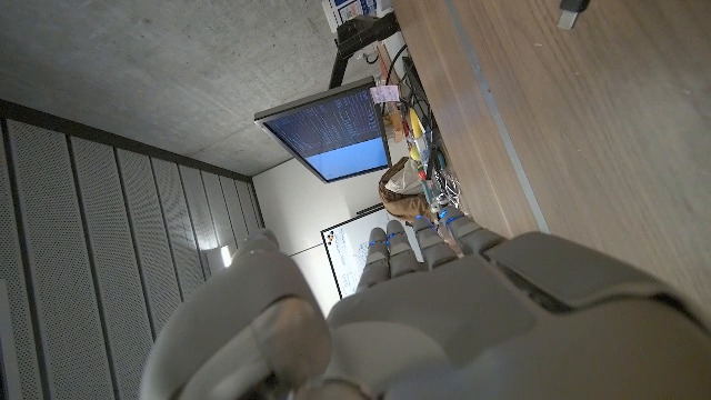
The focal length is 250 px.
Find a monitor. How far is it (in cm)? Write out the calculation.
Pixel: (327, 127)
Edges: (286, 149), (382, 121)
Span in pixels = √((382 − 286)² + (149 − 121)²) = 100 px
Real span ≈ 36.9 cm
Distance from the camera = focal length × real span / span in pixels = 250 × 36.9 / 100 = 92.2 cm
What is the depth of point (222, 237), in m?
2.010
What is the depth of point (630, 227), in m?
0.169
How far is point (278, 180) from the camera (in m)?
2.580
